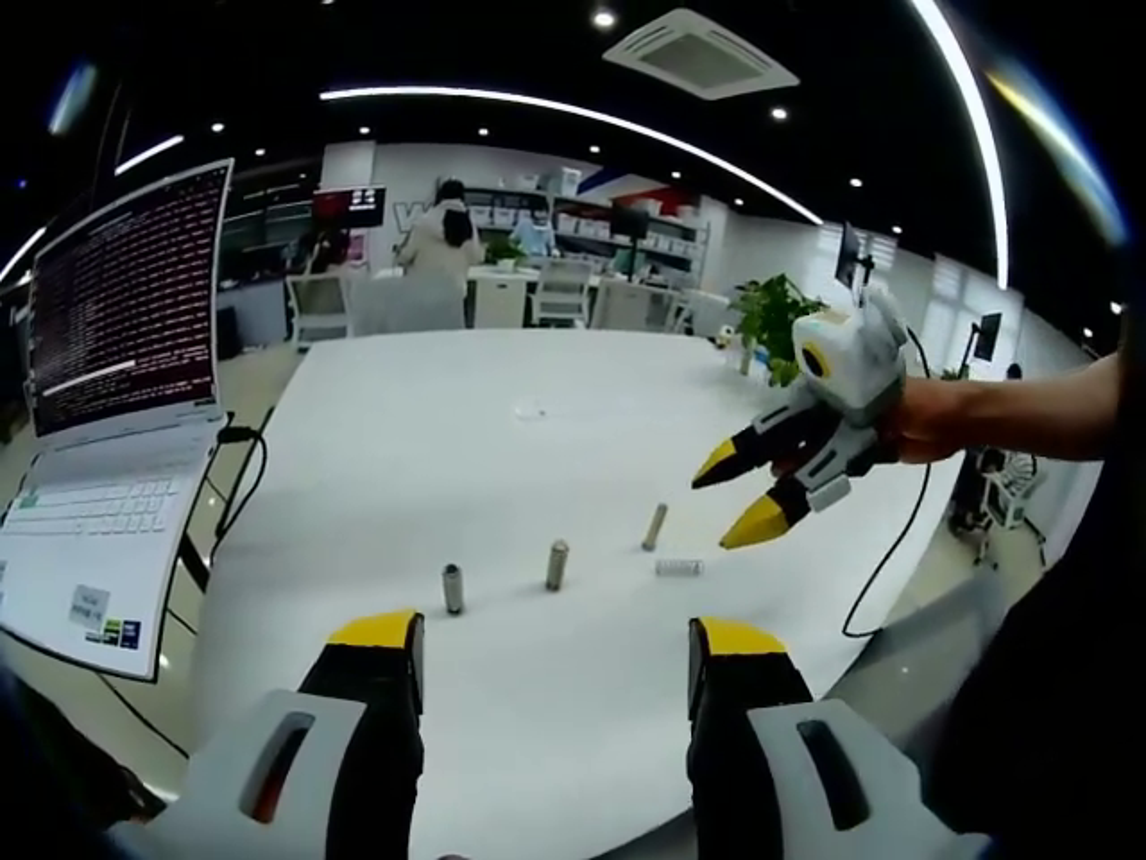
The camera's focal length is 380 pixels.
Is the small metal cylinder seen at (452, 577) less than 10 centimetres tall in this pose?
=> yes
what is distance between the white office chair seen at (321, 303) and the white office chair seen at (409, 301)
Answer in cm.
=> roughly 129 centimetres
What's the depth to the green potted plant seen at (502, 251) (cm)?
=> roughly 334 centimetres
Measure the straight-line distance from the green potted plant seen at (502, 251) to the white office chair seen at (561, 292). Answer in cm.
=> roughly 92 centimetres
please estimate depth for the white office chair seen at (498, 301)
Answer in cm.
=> roughly 284 centimetres
